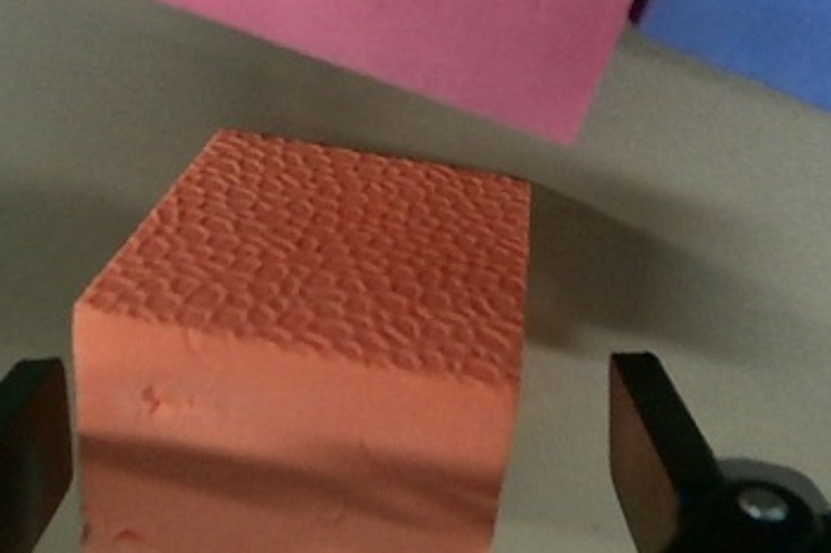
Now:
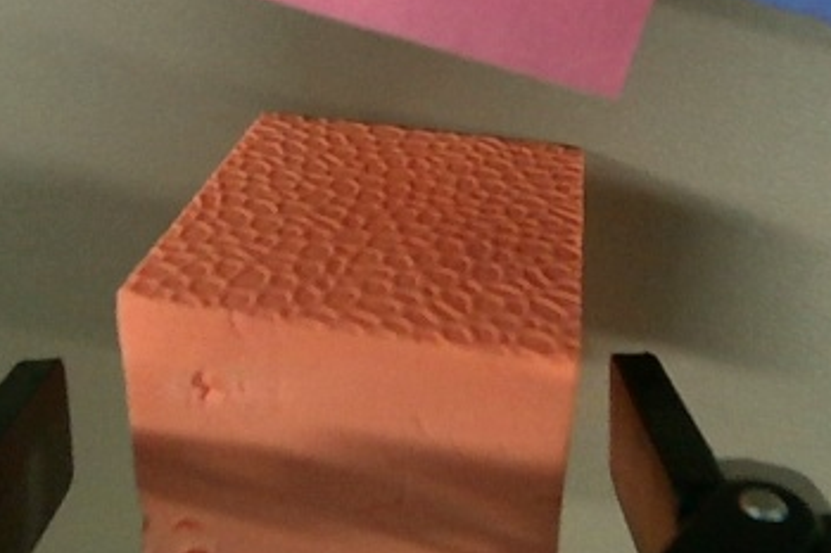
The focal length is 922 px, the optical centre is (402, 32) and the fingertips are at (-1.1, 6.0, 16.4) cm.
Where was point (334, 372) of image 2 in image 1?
[285, 391]
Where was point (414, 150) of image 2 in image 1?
[368, 175]
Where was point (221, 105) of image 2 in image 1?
[180, 119]
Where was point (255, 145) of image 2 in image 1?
[212, 162]
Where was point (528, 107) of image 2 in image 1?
[480, 139]
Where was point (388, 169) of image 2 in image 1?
[342, 193]
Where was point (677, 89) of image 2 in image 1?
[625, 128]
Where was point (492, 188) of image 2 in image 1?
[443, 217]
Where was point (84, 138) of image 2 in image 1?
[39, 144]
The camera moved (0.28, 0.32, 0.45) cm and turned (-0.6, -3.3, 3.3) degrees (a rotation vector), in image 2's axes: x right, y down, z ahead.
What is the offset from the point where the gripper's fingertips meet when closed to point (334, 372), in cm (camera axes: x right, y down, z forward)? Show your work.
Same point in image 1: (285, 391)
Lens distortion: small
Without the rotation = (285, 391) rotated by (0.6, 3.3, -3.3) degrees = (359, 383)
Disparity in x = 359 - 334 = 25 px
Pixels from centre = 359 - 402 = -43 px
Depth = (focal length × move right - pixels from centre × move ahead) / disparity = (922 × 0.28 - (-43) × 0.45) / 25 = (258.16 - (-19.35)) / 25 = 277.51 / 25 = 11.1 cm
Right of the camera = (x - centre x) × depth / focal length = (334 - 402) × 11.1 / 922 = -0.8 cm
Down from the camera = (y - centre y) × depth / focal length = (372 - 32) × 11.1 / 922 = 4.1 cm
Offset = (right, down, depth) - fingertips = (-0.8, 4.1, 11.1) - (-1.1, 6.0, 16.4) = (0.3, -1.9, -5.3) cm
If I closed now, would that point be between the fingertips? no
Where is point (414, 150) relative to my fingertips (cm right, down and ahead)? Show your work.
Same point in image 1: (368, 175)
Lens distortion: small
Without the rotation = (368, 175) rotated by (0.6, 3.3, -3.3) degrees = (429, 165)
Disparity in x = 429 - 414 = 15 px
Pixels from centre = 429 - 402 = 27 px
Depth = (focal length × move right - pixels from centre × move ahead) / disparity = (922 × 0.28 - 27 × 0.45) / 15 = (258.16 - 12.15) / 15 = 246.01 / 15 = 16.4 cm
Right of the camera = (x - centre x) × depth / focal length = (414 - 402) × 16.4 / 922 = 0.2 cm
Down from the camera = (y - centre y) × depth / focal length = (150 - 32) × 16.4 / 922 = 2.1 cm
Offset = (right, down, depth) - fingertips = (0.2, 2.1, 16.4) - (-1.1, 6.0, 16.4) = (1.3, -3.9, 0.0) cm
If I closed now, would that point be between the fingertips? no
